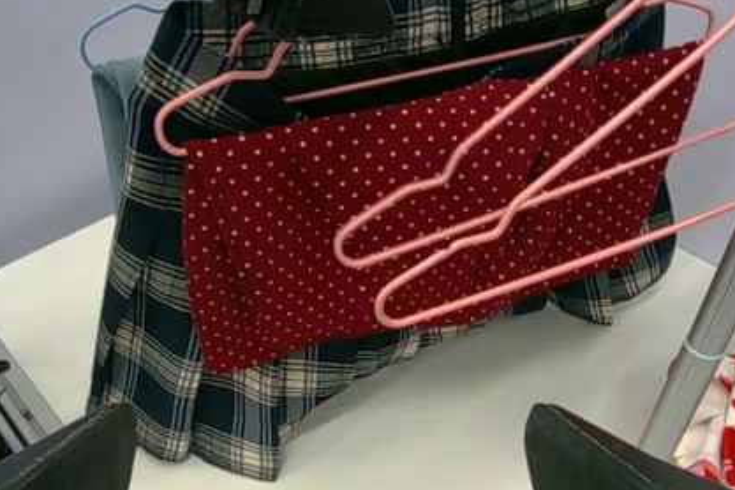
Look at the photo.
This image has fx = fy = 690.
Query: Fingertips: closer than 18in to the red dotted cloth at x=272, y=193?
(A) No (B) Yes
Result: B
